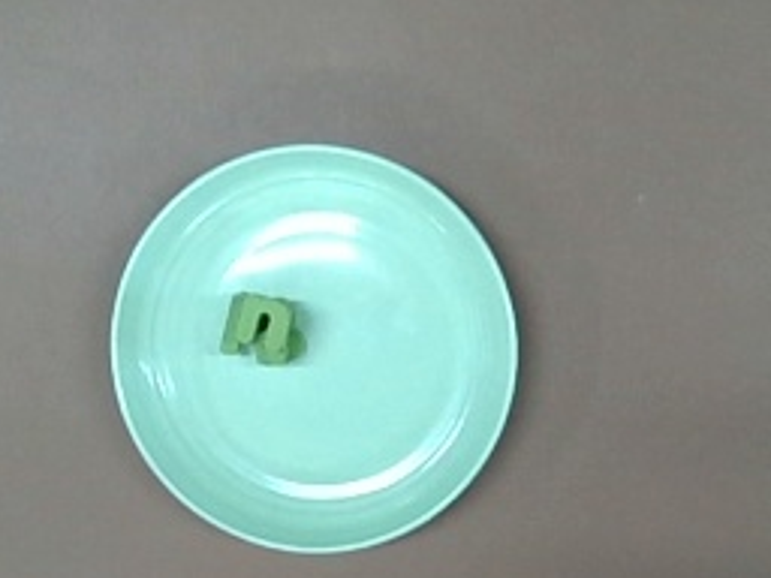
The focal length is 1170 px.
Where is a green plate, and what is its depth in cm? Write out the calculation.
Position in the image: (411, 428)
Opposite edges: (109, 349), (516, 349)
Size in the image = 516 − 109 = 407 px
Real size ≈ 20.0 cm
Depth = focal length × real size / size in the image = 1170 × 20.0 / 407 = 57.5 cm
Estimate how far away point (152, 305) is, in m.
0.584
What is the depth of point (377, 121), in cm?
57.5
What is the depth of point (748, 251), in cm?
57.5
